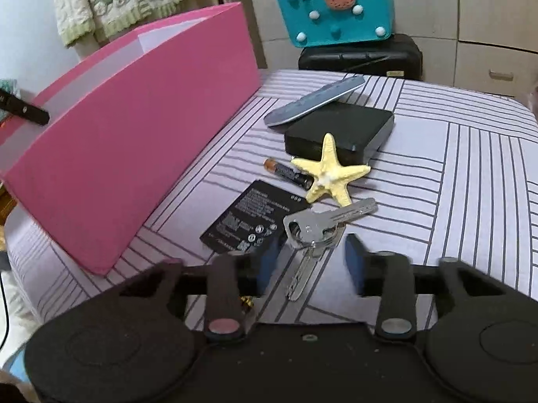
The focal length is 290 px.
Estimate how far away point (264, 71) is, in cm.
38.9
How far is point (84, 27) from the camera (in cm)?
63.8
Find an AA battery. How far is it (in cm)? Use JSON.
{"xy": [285, 174], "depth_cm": 22.0}
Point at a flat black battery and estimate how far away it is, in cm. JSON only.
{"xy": [254, 218], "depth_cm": 19.2}
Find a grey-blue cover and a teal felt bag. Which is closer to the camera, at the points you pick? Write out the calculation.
Grey-blue cover: at (313, 101), depth ≈ 25.2 cm
Teal felt bag: at (336, 8), depth ≈ 68.3 cm
Depths: 25.2 < 68.3
Closer: grey-blue cover
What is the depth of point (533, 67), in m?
0.756
